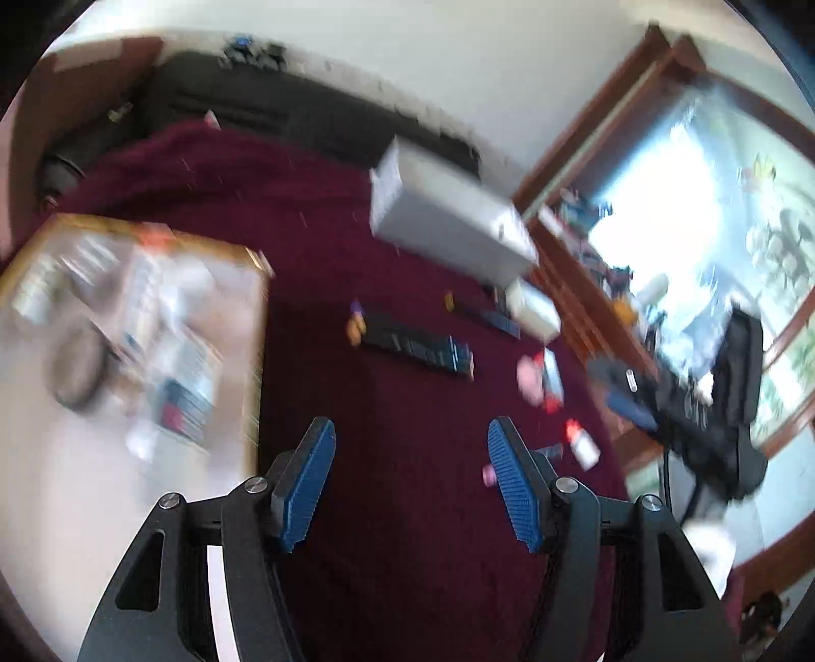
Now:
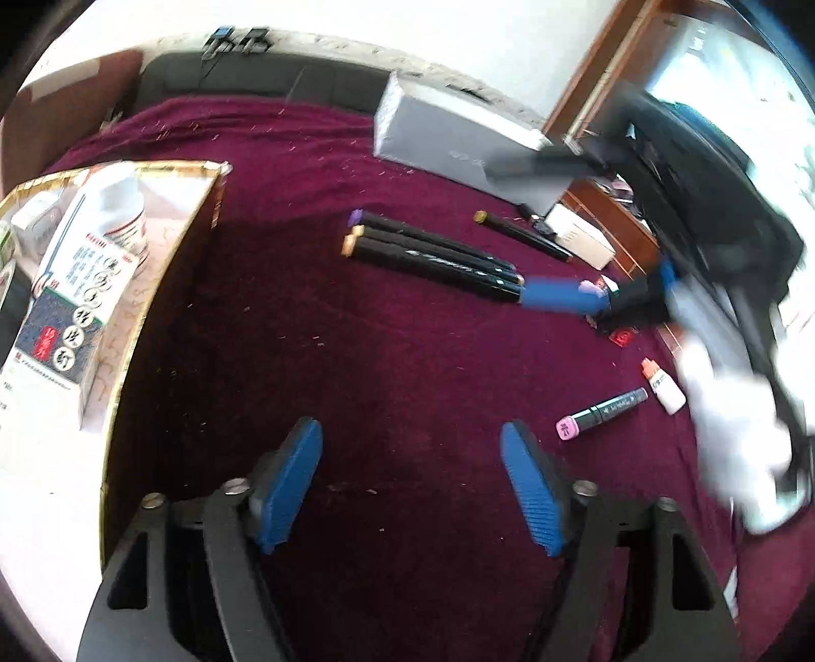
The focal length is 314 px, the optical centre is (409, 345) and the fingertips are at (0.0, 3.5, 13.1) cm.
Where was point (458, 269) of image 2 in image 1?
[434, 356]
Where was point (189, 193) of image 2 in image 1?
[241, 283]
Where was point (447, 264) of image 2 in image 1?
[426, 352]
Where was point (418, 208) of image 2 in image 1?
[404, 294]
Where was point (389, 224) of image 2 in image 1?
[382, 315]
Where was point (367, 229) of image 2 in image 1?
[370, 325]
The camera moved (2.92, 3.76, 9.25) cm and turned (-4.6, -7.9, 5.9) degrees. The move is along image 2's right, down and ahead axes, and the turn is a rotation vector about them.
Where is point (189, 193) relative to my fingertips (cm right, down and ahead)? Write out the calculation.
Match in image 1: (241, 283)
Lens distortion: too large to triangulate
Estimated depth ≈ 14.7 cm
Right of the camera ≈ -14.2 cm
Down from the camera ≈ -9.8 cm
From the fingertips = (right, down, depth) − fingertips = (-14.2, -9.8, 14.7) − (0.0, 3.5, 13.1) = (-14.2, -13.3, 1.6) cm
If I closed now, would that point be between the fingertips? no
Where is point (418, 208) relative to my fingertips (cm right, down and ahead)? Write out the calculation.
Match in image 1: (404, 294)
Lens distortion: too large to triangulate
Estimated depth ≈ 28.1 cm
Right of the camera ≈ 0.9 cm
Down from the camera ≈ -13.2 cm
From the fingertips = (right, down, depth) − fingertips = (0.9, -13.2, 28.1) − (0.0, 3.5, 13.1) = (0.9, -16.7, 15.0) cm
If I closed now, would that point be between the fingertips? no
